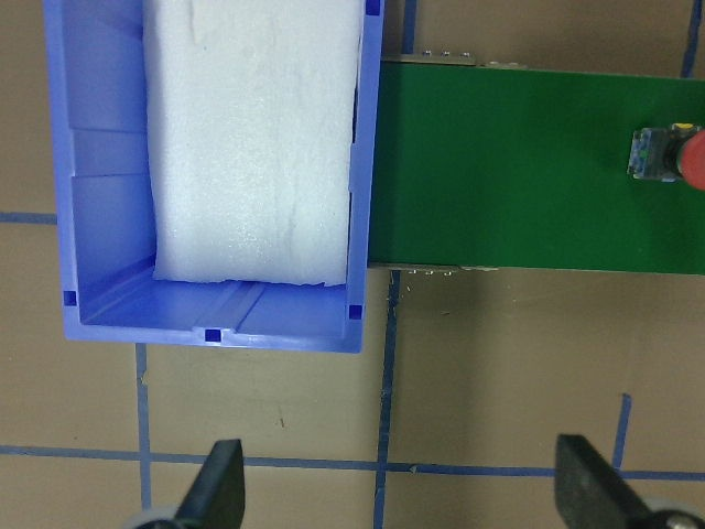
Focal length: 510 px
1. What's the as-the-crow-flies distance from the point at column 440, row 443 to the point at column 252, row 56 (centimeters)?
39.9
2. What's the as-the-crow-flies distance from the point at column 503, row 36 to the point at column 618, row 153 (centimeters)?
14.1
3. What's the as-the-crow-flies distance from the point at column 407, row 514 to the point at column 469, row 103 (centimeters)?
41.1
